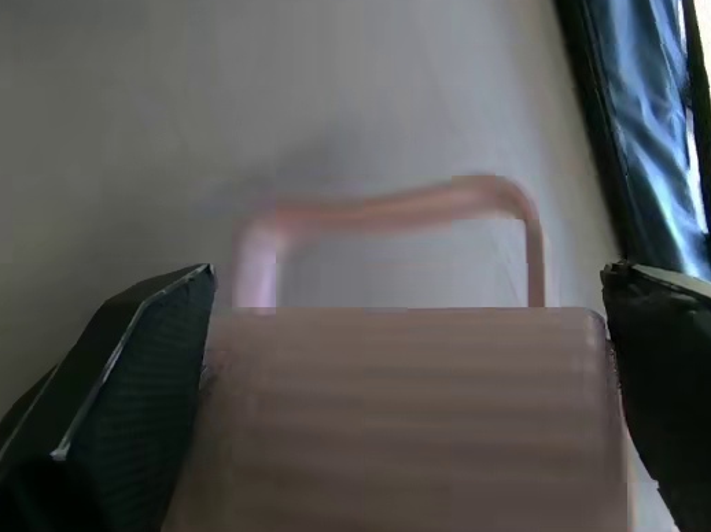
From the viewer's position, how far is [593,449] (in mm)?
76

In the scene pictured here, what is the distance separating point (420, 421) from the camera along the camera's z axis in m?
0.080

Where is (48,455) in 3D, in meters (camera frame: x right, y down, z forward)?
(-0.032, 0.020, 0.057)

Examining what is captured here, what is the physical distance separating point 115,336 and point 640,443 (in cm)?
7.8

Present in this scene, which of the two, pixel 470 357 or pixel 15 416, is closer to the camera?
pixel 15 416

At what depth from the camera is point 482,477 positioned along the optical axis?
7.5 centimetres

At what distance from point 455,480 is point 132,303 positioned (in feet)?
0.166

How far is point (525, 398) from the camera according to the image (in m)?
0.080

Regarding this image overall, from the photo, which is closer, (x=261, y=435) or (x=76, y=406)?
(x=76, y=406)

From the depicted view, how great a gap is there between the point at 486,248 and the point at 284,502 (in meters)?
0.203

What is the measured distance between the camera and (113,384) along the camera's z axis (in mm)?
64

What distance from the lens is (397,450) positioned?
79mm

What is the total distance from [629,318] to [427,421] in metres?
0.038

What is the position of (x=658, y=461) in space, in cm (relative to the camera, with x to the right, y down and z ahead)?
(4.4, 2.9, 8.0)

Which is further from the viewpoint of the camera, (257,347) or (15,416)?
(257,347)

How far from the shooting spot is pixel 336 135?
0.629 feet

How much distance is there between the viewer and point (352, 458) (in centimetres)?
7.9

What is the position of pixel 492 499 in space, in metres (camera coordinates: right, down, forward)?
(0.018, 0.032, 0.074)

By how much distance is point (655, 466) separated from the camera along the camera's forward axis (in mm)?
81
